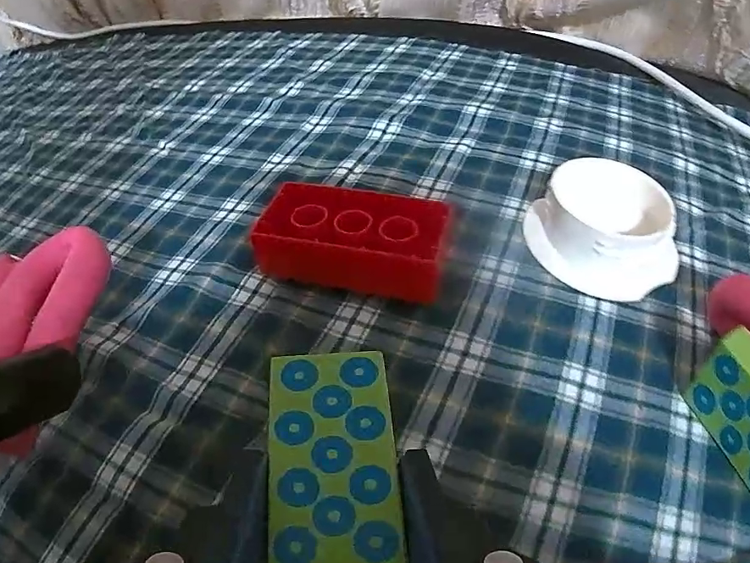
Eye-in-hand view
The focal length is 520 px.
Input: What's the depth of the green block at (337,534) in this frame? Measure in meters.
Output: Around 0.106 m.
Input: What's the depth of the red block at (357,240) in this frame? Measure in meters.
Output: Around 0.171 m.
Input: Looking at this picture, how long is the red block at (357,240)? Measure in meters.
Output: Around 0.066 m.
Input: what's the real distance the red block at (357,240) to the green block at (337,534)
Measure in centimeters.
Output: Around 9.8 cm.
